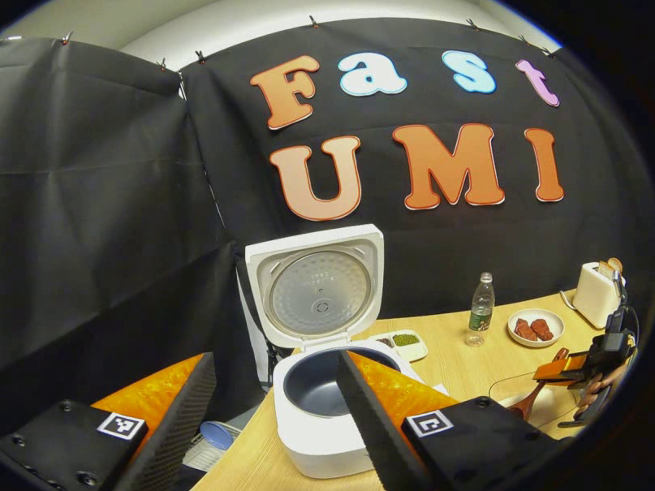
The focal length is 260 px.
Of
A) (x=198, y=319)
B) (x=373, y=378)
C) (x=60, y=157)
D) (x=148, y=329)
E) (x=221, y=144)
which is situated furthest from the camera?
(x=221, y=144)

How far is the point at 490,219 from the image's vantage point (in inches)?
28.73

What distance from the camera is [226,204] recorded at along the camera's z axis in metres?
1.037

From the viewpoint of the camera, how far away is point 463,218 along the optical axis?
0.758 m

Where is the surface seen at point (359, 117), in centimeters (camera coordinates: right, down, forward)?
(13.1, -48.6, 77.8)

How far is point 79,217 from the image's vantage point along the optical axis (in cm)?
37.9

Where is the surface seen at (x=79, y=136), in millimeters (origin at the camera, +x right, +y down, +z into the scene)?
(-616, -342, 379)

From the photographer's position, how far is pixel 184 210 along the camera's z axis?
2.687ft

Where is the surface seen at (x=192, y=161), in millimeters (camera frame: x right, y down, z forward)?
(-543, -406, 921)

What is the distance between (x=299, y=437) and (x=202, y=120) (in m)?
1.284

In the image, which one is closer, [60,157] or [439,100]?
[60,157]

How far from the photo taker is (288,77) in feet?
2.671

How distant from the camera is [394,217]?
2.719ft

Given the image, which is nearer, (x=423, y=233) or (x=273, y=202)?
(x=423, y=233)

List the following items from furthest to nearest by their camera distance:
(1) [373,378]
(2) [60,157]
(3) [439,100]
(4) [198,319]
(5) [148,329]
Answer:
(4) [198,319] → (3) [439,100] → (5) [148,329] → (2) [60,157] → (1) [373,378]

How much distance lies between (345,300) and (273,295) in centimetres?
13.6

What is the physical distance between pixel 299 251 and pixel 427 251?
0.552 m

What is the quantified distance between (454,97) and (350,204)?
58.6 cm

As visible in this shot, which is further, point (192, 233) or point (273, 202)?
point (273, 202)

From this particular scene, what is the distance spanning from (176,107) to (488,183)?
128.4cm

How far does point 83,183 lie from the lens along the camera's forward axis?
397mm

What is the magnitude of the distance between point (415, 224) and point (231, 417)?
4.633 ft

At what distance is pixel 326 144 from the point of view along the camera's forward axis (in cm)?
83.4
